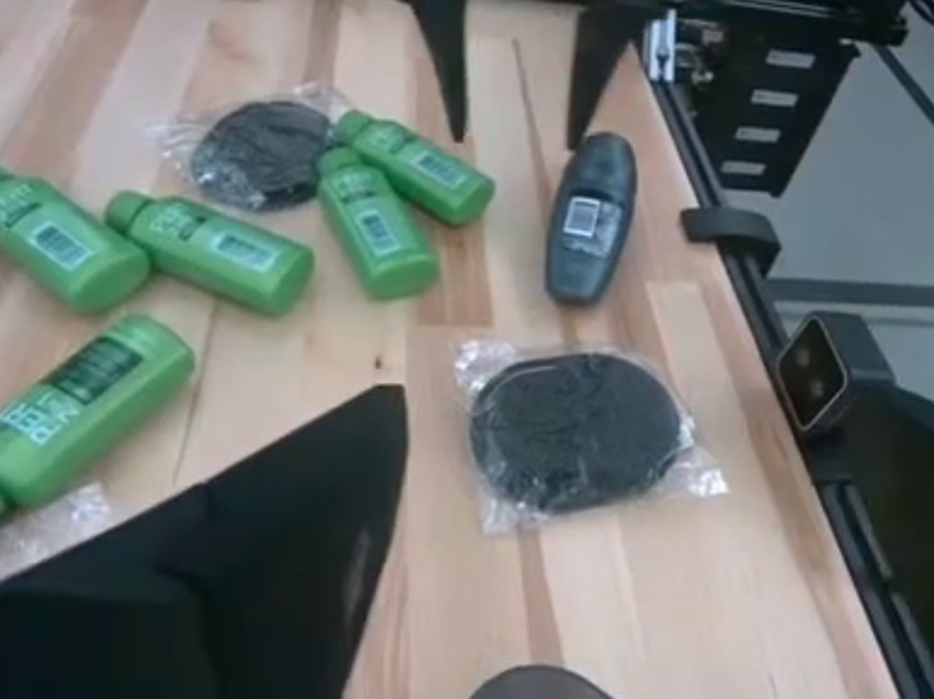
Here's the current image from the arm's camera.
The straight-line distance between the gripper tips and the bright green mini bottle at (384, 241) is 30.3 centimetres.
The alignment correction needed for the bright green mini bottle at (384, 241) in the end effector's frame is 10.1 centimetres to the left and 6.5 centimetres down.
